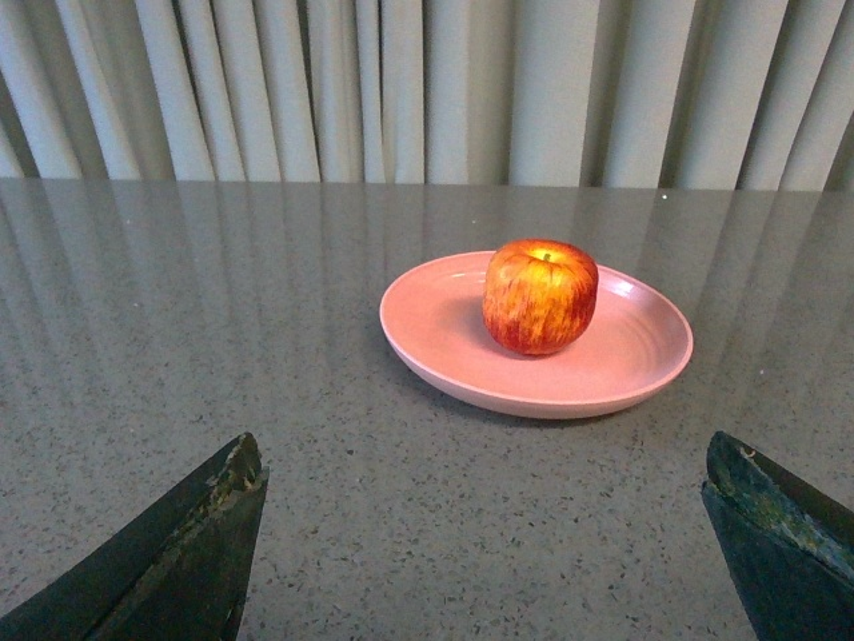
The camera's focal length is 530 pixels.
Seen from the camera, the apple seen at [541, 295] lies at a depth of 29.7 centimeters.
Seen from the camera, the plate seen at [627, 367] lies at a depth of 32.4 centimeters.
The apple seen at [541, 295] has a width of 6.6 centimeters.
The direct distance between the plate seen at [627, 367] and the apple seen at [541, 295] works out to 7.8 centimeters.
